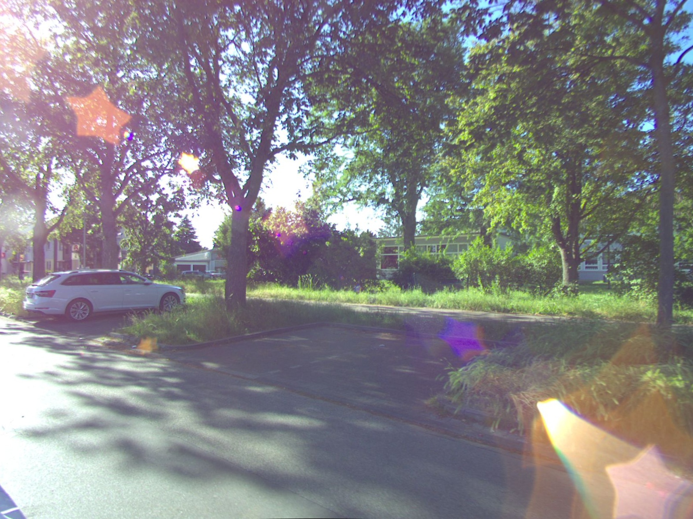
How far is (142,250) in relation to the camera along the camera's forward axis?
3279cm

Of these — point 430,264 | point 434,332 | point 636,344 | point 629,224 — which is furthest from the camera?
point 430,264

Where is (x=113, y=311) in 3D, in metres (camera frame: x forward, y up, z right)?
(12.84, -1.55, -7.17)

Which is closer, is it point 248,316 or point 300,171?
point 248,316

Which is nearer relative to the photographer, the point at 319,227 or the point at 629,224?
the point at 629,224

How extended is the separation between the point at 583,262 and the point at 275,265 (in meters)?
14.4

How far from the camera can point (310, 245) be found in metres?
22.5

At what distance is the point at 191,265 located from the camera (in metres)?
61.2

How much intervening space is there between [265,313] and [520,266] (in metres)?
10.3

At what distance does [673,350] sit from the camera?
5597mm

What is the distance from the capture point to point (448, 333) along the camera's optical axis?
30.3 ft

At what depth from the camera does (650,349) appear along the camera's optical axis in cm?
572

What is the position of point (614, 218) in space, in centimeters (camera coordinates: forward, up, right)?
(1465, 130, 867)

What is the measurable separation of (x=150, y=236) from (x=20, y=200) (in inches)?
403

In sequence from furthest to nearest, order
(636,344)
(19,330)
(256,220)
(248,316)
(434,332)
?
(256,220)
(19,330)
(248,316)
(434,332)
(636,344)

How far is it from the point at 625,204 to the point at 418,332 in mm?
9083

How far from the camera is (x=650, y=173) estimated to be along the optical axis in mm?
13718

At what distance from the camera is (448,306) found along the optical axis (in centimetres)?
1499

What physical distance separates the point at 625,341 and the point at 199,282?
84.7 feet

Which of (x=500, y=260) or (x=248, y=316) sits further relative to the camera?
(x=500, y=260)

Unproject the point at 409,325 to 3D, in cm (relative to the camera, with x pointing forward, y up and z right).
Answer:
(988, -145, 141)

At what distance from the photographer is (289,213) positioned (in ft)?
74.4

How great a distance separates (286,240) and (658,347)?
1856cm
